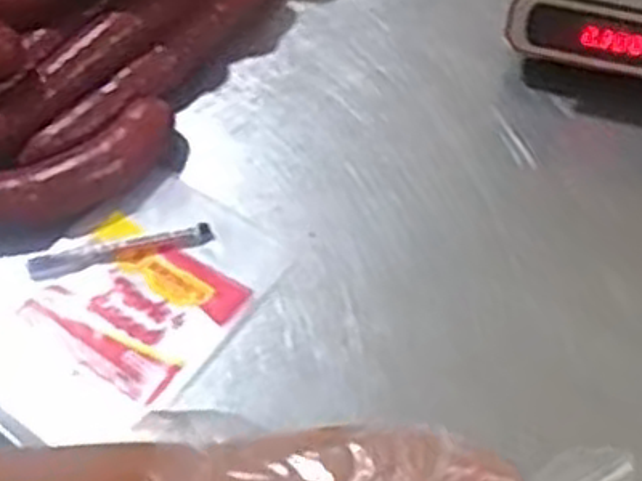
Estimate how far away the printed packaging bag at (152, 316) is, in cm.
75.7
